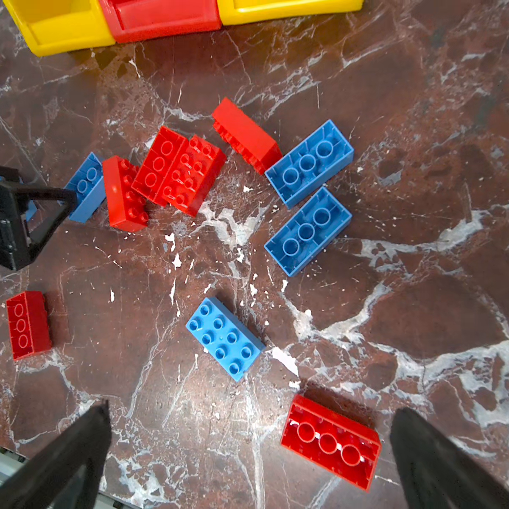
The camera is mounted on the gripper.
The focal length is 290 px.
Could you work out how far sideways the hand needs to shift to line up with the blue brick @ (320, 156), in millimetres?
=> Approximately 57 millimetres right.
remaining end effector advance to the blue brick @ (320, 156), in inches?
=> 6.9 inches in the pointing direction.
